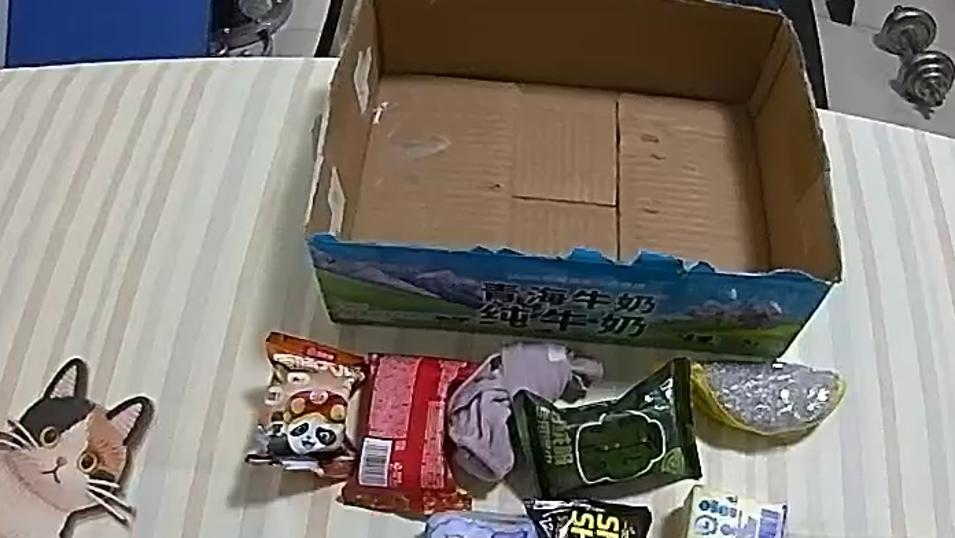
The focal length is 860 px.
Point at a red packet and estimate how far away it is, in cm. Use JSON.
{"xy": [404, 470], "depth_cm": 52.8}
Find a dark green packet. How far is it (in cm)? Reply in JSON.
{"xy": [640, 438], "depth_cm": 52.2}
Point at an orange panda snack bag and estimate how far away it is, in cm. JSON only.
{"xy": [305, 433], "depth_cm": 53.0}
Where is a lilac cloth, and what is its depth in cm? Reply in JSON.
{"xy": [549, 371], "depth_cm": 54.5}
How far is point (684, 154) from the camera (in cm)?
65.2
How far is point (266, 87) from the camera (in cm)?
70.4
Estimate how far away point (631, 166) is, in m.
0.648
